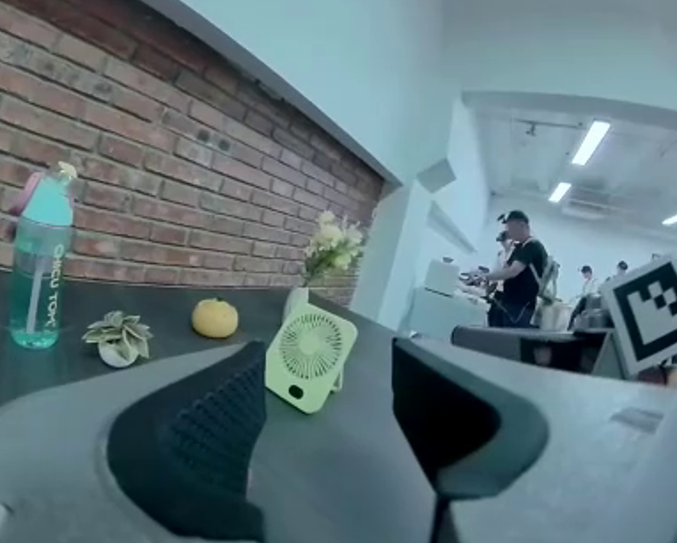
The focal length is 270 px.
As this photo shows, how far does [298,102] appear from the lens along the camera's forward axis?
0.763 meters

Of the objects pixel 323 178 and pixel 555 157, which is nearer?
pixel 323 178

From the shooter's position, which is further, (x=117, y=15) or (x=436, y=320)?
(x=436, y=320)

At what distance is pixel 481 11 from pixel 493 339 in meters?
2.342

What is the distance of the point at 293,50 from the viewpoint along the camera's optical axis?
613 millimetres

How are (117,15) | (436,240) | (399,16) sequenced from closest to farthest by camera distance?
1. (117,15)
2. (399,16)
3. (436,240)

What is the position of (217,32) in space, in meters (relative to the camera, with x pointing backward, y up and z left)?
(-0.446, 0.556, 0.300)

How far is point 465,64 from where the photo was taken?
52.96 inches

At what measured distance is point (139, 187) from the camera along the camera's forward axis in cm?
56.1

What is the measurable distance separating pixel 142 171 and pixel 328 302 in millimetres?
824

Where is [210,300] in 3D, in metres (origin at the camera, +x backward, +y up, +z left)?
(-0.571, -0.072, 0.283)

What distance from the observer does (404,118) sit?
1279 mm

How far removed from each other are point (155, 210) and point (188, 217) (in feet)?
0.336

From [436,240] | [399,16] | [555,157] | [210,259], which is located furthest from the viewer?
[555,157]

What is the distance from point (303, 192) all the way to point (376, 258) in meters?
0.697

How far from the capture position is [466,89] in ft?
4.460

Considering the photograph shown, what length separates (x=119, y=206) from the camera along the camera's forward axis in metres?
0.539

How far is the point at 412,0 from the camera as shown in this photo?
100.3 centimetres

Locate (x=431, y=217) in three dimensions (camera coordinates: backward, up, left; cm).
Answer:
(-249.4, 50.6, -91.2)

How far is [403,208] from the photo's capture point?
150.5 centimetres

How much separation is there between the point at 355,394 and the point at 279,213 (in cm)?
69.4

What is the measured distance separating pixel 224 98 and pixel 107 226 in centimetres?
48.1

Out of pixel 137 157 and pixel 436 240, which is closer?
pixel 137 157
